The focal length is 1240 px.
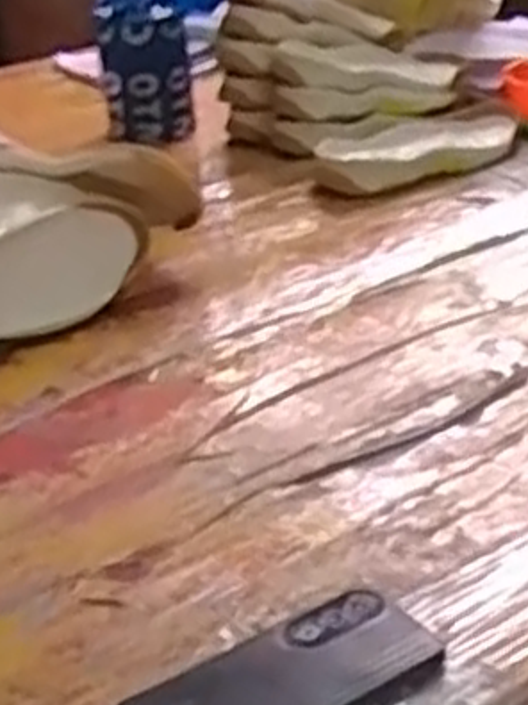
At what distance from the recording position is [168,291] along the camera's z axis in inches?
44.68

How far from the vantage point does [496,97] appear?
1487 mm

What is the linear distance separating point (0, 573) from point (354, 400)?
0.298m

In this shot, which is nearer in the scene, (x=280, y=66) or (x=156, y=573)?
(x=156, y=573)

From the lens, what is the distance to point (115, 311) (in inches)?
43.04

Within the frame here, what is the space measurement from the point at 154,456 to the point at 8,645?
0.668ft

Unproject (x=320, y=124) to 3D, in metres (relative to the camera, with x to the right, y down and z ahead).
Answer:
(0.066, -0.267, 1.468)

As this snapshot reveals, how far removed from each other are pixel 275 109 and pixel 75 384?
0.589 m

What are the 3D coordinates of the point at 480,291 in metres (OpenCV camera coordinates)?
(0.190, -0.053, 1.081)

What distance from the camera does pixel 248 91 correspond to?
1.454 m

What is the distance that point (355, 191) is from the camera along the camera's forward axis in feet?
4.297

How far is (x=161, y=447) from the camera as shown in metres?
0.896

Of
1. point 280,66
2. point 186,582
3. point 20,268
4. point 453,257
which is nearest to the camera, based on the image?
point 186,582

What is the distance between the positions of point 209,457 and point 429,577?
0.199 metres

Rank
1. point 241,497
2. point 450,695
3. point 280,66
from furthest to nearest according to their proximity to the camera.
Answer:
1. point 280,66
2. point 241,497
3. point 450,695

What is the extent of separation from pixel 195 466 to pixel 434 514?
0.176 meters

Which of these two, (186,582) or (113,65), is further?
(113,65)

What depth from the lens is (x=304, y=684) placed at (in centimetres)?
64.5

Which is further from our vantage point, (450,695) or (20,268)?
(20,268)

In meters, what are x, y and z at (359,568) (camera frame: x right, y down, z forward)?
(0.059, 0.133, 0.758)

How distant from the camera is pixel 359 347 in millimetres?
1017

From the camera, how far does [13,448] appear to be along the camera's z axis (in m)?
0.903

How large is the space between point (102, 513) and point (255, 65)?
29.53 inches
